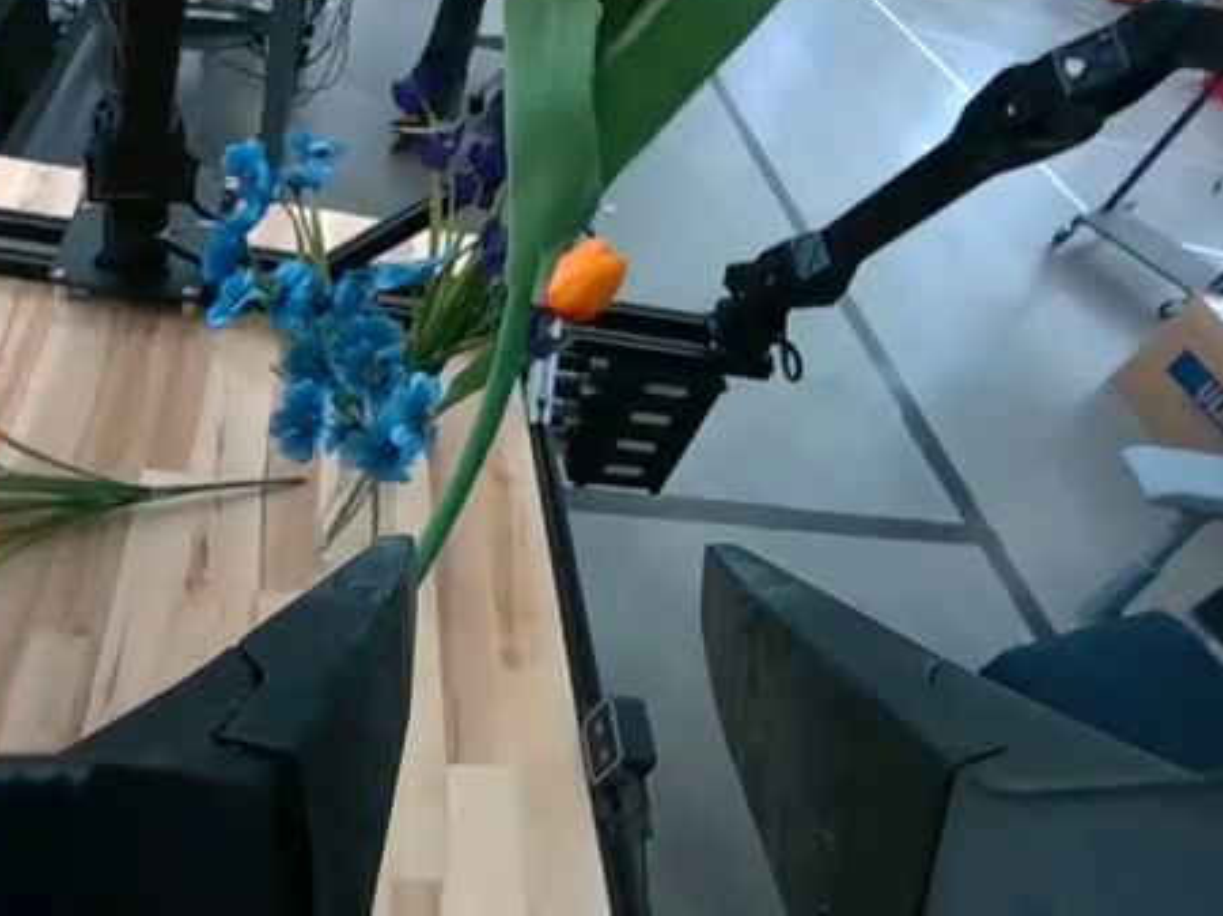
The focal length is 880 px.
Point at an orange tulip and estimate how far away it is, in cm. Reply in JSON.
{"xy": [591, 267], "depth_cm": 43.8}
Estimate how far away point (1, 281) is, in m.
0.754
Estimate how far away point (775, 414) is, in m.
2.371
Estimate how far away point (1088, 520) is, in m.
2.405
